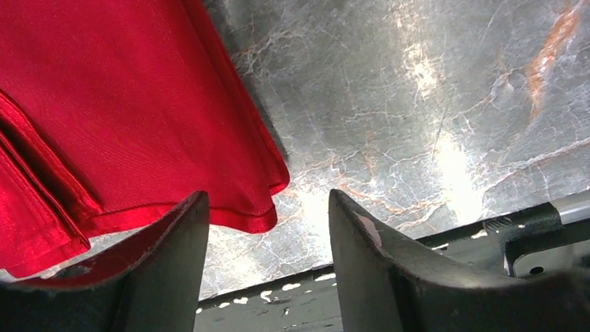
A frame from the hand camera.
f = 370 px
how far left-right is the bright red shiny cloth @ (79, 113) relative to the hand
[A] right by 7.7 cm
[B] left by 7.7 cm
[B] left by 7.7 cm
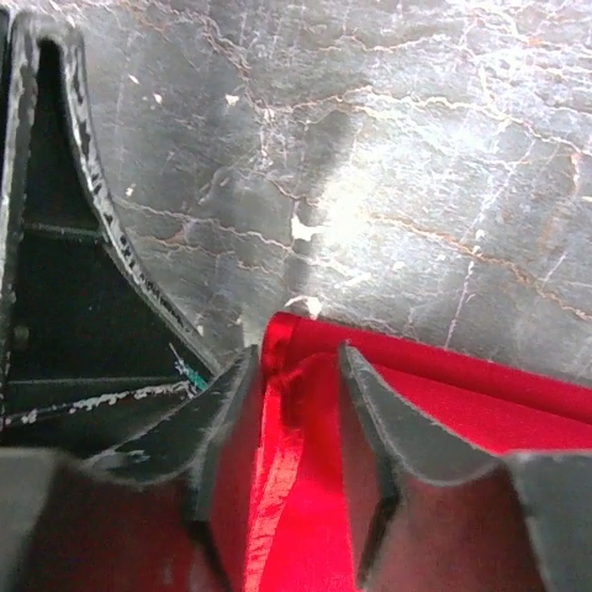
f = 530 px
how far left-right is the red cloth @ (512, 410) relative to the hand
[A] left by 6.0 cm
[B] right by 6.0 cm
[B] right by 6.0 cm
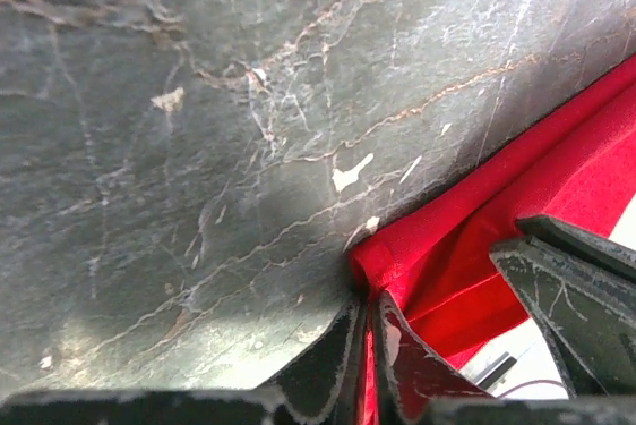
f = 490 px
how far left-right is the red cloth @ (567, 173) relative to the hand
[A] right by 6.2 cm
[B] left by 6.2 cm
[A] right by 6.2 cm
